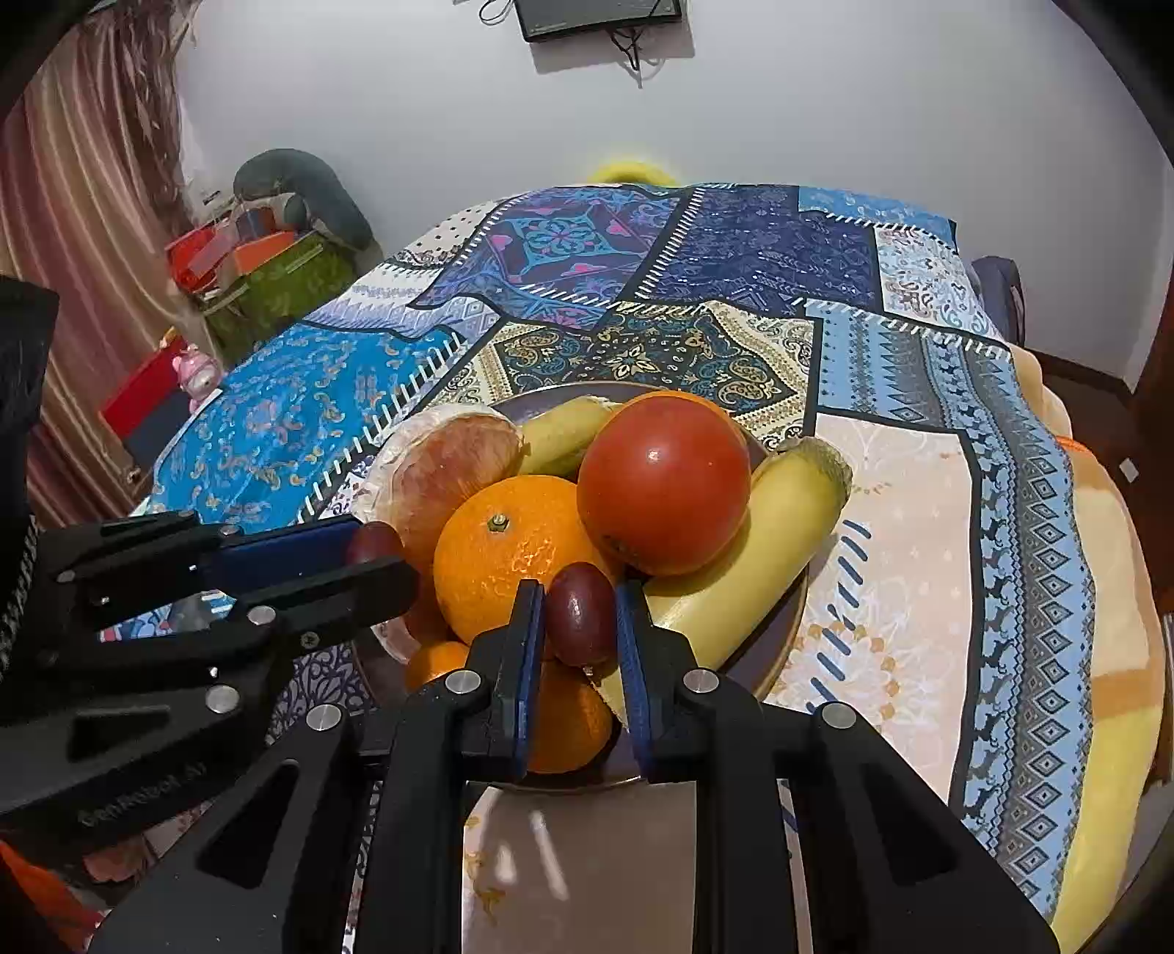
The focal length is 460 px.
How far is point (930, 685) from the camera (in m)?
0.121
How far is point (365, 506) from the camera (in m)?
0.149
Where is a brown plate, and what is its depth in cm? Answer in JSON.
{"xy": [756, 664], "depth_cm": 13.2}
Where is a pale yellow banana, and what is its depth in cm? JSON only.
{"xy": [715, 607], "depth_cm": 12.5}
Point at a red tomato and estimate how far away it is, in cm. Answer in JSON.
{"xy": [666, 468], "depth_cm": 10.8}
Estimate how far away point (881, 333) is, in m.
0.267
